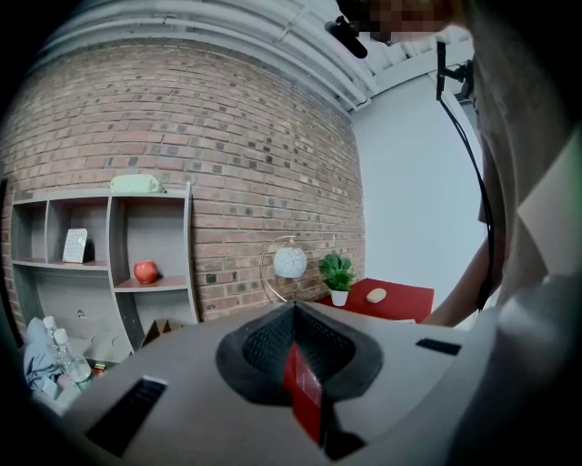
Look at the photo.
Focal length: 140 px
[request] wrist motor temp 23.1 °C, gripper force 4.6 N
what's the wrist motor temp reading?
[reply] 23.1 °C
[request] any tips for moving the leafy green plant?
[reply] Grip it by the white pot and keep it upright so the leaves don't get crushed.
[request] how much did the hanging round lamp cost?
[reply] Can't tell from a photo.
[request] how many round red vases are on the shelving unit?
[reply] There is one.
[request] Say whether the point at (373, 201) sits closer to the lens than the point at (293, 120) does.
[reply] Nope.
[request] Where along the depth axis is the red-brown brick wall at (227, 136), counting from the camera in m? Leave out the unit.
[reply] 0.55
